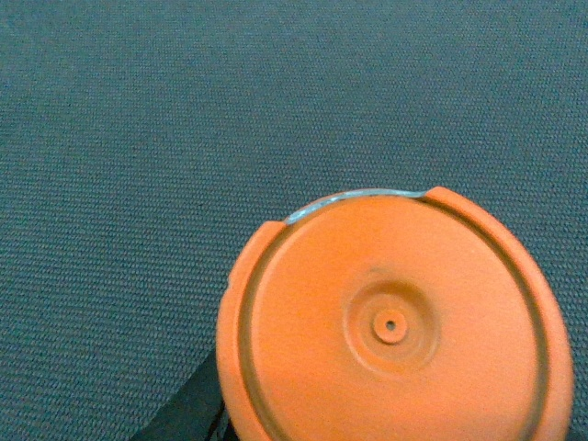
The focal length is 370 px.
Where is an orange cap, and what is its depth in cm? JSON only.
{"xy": [387, 314], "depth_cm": 6.2}
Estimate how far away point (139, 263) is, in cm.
13.7
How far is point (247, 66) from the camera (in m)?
0.177
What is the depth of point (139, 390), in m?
0.114
